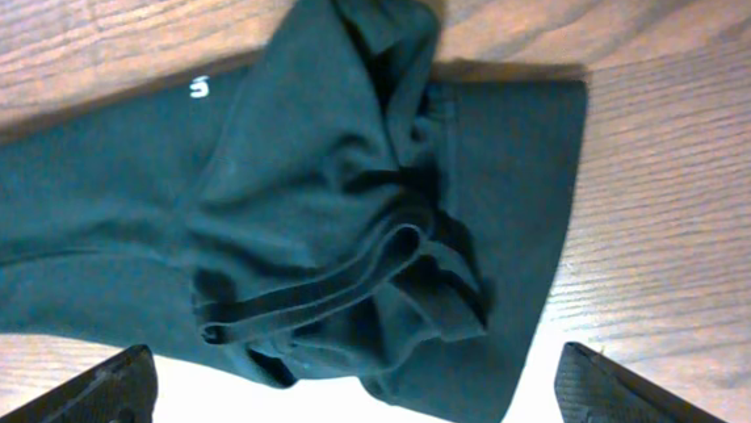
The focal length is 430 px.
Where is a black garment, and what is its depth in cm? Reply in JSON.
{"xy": [340, 192], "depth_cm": 23.4}
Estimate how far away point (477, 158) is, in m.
0.22
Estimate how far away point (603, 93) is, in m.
0.20
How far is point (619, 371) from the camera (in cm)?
7.8
